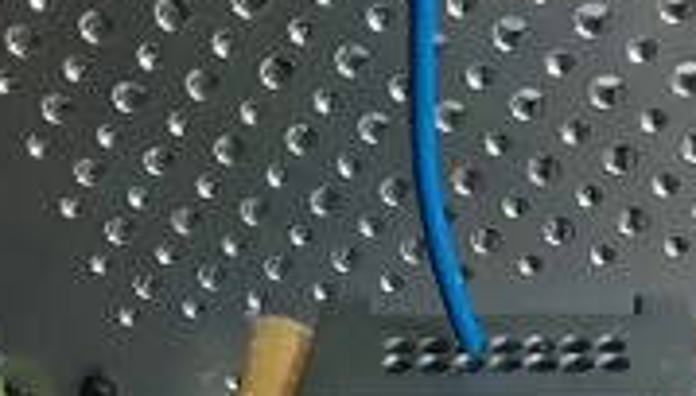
How far apart, point to point, are the point at x=670, y=227 and the point at x=371, y=207, in mm? Roughly is fine. Digits only. 80
I'd like the distance from the camera to the point at x=52, y=351. Measure in mm. Roughly is fine. Digits only. 368
How far is the point at x=647, y=56 from the point at x=9, y=176, in mm? Roughly is fine. Digits only. 174
Along the viewing direction, how far away is the point at x=371, y=207, in mm? Roughly is fine. Digits only. 316
